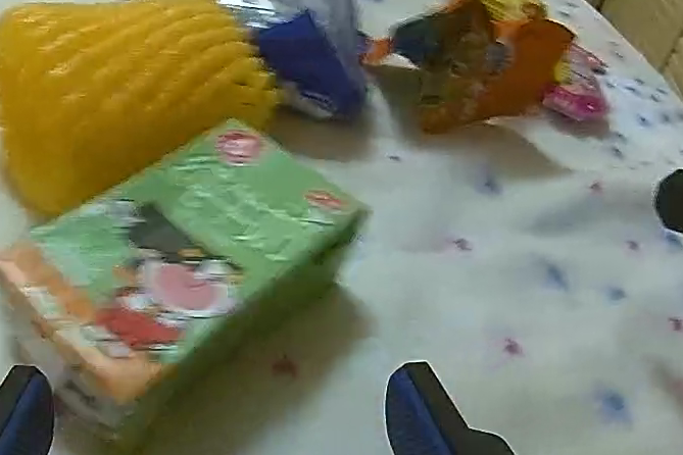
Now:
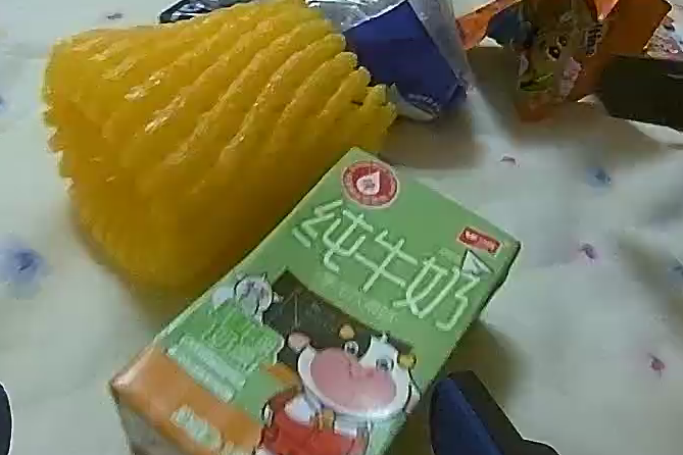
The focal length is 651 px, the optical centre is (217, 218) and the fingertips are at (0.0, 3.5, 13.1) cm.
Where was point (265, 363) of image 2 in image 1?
[113, 265]
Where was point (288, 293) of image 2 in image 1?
[146, 217]
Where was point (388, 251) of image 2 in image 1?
[240, 198]
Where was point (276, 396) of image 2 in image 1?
[116, 290]
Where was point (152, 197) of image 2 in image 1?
[48, 131]
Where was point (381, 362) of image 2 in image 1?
[212, 277]
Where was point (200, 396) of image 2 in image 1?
[55, 280]
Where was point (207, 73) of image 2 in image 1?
[107, 41]
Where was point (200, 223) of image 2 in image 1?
[90, 158]
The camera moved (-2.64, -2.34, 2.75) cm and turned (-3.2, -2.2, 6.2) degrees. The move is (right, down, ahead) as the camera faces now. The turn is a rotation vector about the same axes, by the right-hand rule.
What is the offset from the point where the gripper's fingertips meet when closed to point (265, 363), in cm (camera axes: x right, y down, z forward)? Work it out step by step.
Same point in image 1: (113, 265)
Lens distortion: small
Corrected for the turn = (113, 265) rotated by (3.2, 2.2, -6.2) degrees = (142, 238)
Shift in y = 238 − 363 = -125 px
Pixels from centre = 238 − 218 = 20 px
Depth = (focal length × move down − pixels from centre × move ahead) ÷ shift = (651 × (-2.34) − 20 × 2.75) ÷ (-125) = (-1523.34 − 55) ÷ (-125) = -1578.34 ÷ (-125) = 12.6 cm
Right of the camera = (x − centre x) × depth ÷ focal length = (265 − 217) × 12.6 ÷ 651 = 0.9 cm
Down from the camera = (y − centre y) × depth ÷ focal length = (363 − 218) × 12.6 ÷ 651 = 2.8 cm
From the fingertips = (right, down, depth) − fingertips = (0.9, 2.8, 12.6) − (0.0, 3.5, 13.1) = (0.9, -0.7, -0.5) cm
If I closed now, would that point be between the fingertips? yes
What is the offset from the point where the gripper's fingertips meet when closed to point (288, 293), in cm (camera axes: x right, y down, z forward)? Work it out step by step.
Same point in image 1: (146, 217)
Lens distortion: small
Corrected for the turn = (146, 217) rotated by (3.2, 2.2, -6.2) degrees = (169, 187)
Shift in x = 169 − 288 = -119 px
Pixels from centre = 169 − 217 = -48 px
Depth = (focal length × move right − pixels from centre × move ahead) ÷ shift = (651 × (-2.64) − (-48) × 2.75) ÷ (-119) = (-1718.64 − (-132)) ÷ (-119) = -1586.64 ÷ (-119) = 13.3 cm
Right of the camera = (x − centre x) × depth ÷ focal length = (288 − 217) × 13.3 ÷ 651 = 1.5 cm
Down from the camera = (y − centre y) × depth ÷ focal length = (293 − 218) × 13.3 ÷ 651 = 1.5 cm
From the fingertips = (right, down, depth) − fingertips = (1.5, 1.5, 13.3) − (0.0, 3.5, 13.1) = (1.5, -2.0, 0.2) cm
If I closed now, would that point be between the fingertips? maybe
